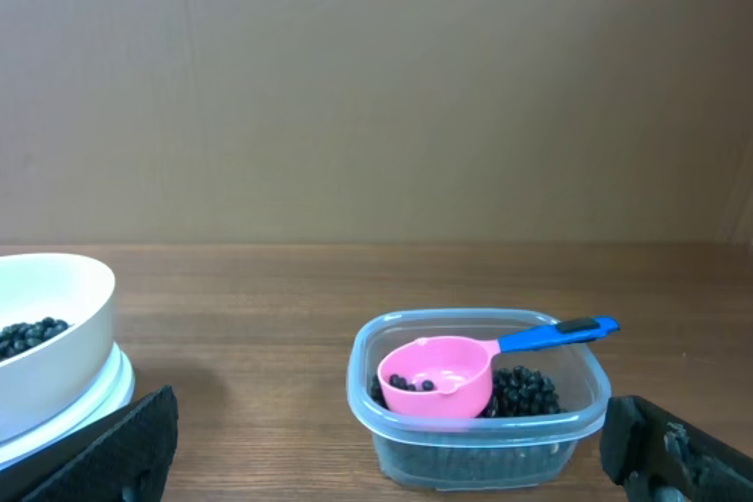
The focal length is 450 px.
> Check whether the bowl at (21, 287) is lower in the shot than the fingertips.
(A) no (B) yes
A
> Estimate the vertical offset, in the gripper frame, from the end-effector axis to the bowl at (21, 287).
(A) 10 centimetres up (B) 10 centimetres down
B
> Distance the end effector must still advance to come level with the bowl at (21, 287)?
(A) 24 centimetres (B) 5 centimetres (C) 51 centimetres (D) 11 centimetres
A
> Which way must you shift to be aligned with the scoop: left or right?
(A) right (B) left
A
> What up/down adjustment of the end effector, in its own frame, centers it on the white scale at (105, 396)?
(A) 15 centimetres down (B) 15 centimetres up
A
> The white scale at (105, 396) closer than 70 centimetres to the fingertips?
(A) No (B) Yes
B
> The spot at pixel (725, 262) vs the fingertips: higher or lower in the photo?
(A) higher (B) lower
A
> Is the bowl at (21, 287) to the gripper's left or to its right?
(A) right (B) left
B
